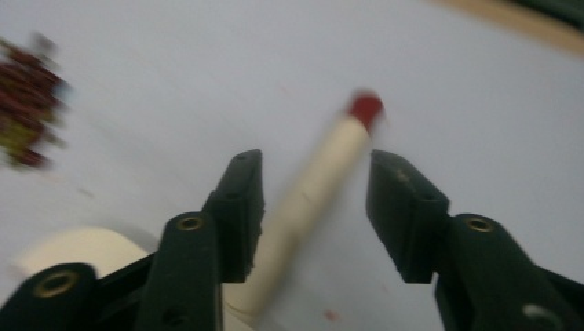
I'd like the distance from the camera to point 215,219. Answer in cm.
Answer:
7.5 centimeters or so.
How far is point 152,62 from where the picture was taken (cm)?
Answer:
Looks like 20.8 centimeters.
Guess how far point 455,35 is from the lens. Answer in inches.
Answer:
That's 10.4 inches.
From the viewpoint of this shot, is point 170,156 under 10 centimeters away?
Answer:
nope
